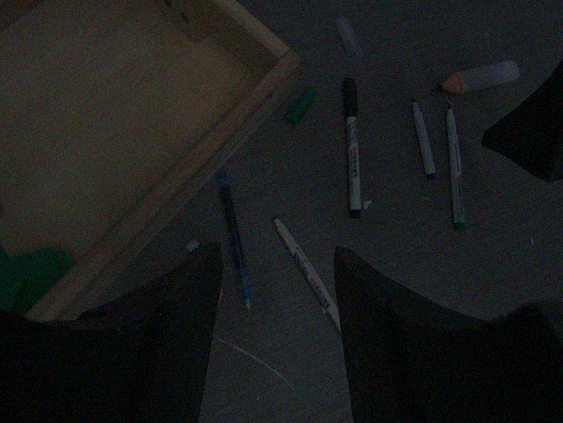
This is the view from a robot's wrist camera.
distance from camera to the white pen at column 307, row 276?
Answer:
About 30.5 cm.
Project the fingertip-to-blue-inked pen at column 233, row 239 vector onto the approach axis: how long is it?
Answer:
About 9.1 cm.
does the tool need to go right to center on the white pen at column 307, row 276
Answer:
Yes.
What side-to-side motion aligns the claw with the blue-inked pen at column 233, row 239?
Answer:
4.0 cm left.
